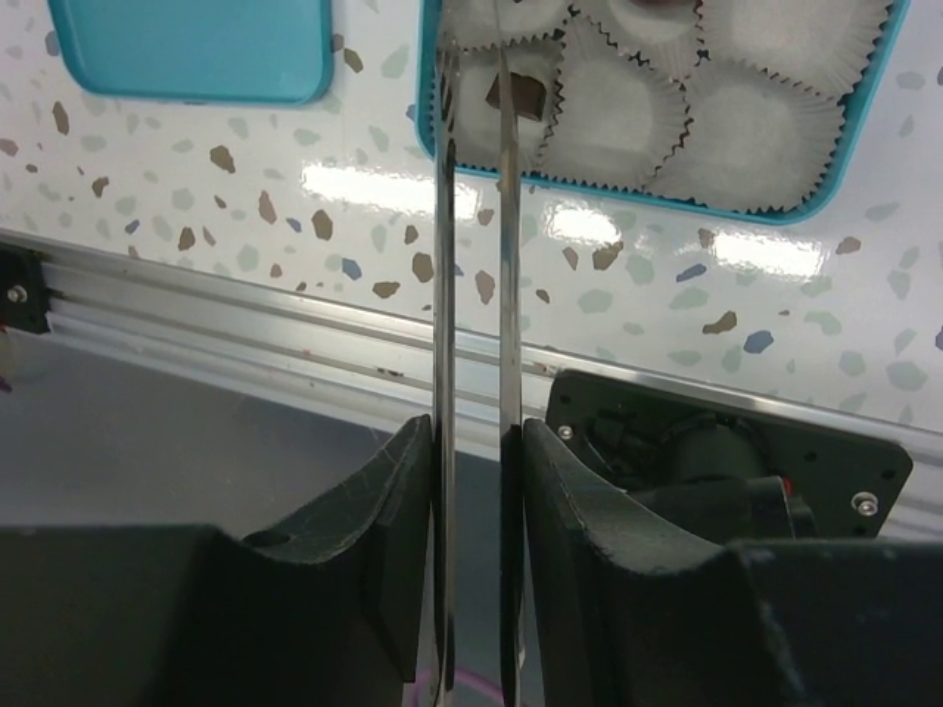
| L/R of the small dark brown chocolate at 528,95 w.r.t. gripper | right |
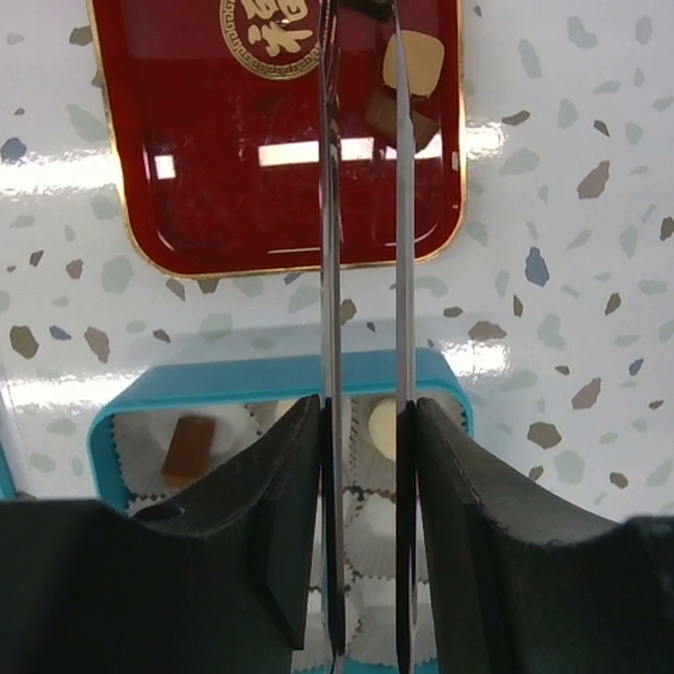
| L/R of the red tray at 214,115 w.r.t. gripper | left |
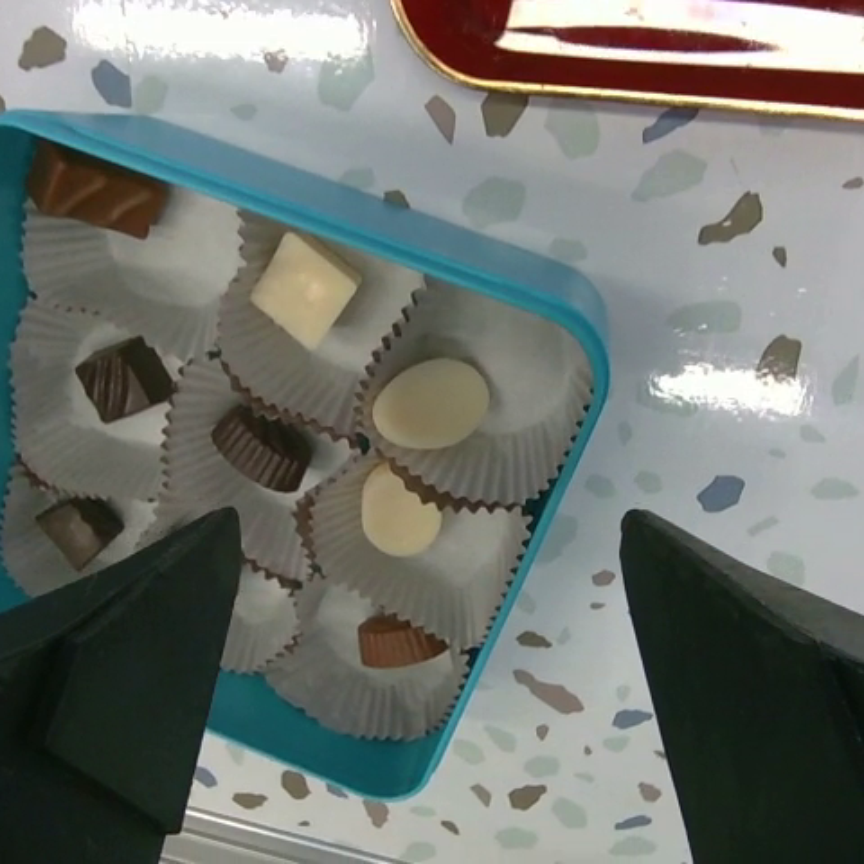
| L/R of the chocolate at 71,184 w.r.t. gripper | left |
